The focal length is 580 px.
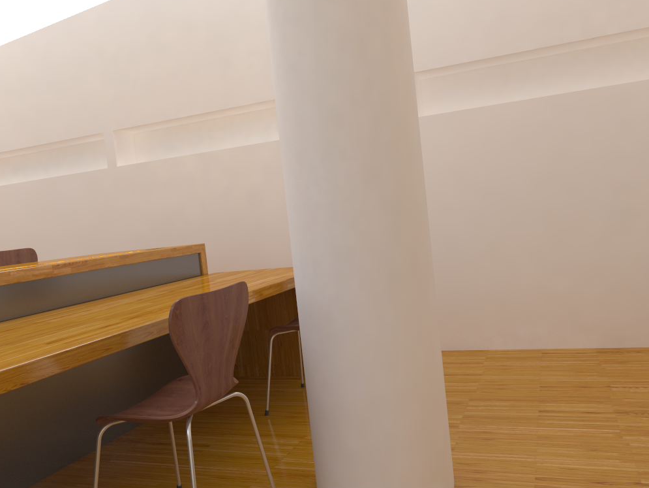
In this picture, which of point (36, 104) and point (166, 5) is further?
point (36, 104)

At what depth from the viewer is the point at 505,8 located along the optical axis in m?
3.16

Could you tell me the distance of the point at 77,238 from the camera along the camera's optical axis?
4.37 m

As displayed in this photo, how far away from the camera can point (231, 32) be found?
3772mm

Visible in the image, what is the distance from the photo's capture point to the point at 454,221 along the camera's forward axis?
3345 mm

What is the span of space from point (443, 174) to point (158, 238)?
205 cm

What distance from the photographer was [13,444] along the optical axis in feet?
6.74

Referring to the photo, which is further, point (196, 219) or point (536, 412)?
point (196, 219)

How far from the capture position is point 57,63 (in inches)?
170

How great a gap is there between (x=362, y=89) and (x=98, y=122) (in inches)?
127

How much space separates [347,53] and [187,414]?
3.42ft

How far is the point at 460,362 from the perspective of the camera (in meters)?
3.14

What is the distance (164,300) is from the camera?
87.2 inches

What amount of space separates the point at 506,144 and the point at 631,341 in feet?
4.07

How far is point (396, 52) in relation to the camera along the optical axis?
1.61 meters

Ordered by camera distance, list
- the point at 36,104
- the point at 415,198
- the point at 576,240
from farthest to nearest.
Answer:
the point at 36,104 > the point at 576,240 > the point at 415,198

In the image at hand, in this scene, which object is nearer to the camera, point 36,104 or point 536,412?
point 536,412

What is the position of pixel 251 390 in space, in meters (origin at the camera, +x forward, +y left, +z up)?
(3.03, 0.38, -0.76)

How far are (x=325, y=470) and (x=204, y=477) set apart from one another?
1.82ft

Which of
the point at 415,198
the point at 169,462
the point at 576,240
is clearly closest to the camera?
the point at 415,198

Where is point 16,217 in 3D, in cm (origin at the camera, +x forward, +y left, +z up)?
(459, 243, 21)

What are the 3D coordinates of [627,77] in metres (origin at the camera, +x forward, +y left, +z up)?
(3.16, -1.66, 0.91)

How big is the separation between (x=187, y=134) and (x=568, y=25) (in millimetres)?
2591
